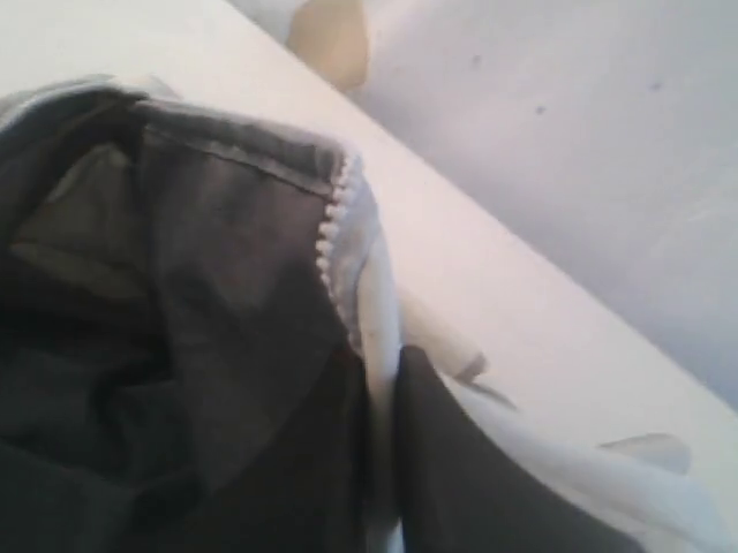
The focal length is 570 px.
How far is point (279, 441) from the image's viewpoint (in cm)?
8.2

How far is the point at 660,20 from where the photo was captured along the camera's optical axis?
39.6cm

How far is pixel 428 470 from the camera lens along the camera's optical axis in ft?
0.241

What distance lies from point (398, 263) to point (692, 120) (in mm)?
237

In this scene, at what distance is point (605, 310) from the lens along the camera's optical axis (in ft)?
1.572

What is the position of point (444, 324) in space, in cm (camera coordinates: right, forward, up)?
(5.5, 41.0, -5.3)

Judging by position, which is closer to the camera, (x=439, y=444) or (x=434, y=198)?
(x=439, y=444)

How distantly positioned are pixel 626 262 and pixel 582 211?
0.056 m

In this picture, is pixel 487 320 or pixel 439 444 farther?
pixel 487 320

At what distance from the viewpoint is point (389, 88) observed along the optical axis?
1.880 ft

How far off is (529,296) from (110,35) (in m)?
0.450

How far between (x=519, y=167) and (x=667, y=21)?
0.162 metres

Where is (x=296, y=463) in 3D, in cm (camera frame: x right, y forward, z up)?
(-0.9, 7.5, -2.8)

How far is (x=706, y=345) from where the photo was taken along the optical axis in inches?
18.82

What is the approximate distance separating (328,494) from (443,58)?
50.3 centimetres

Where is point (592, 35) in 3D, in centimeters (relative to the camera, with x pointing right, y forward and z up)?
(16.8, 42.8, 16.1)

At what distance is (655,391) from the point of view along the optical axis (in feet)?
1.433

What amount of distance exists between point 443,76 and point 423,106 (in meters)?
0.037

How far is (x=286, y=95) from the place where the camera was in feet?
1.831

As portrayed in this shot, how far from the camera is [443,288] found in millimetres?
442

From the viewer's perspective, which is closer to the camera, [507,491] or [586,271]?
[507,491]
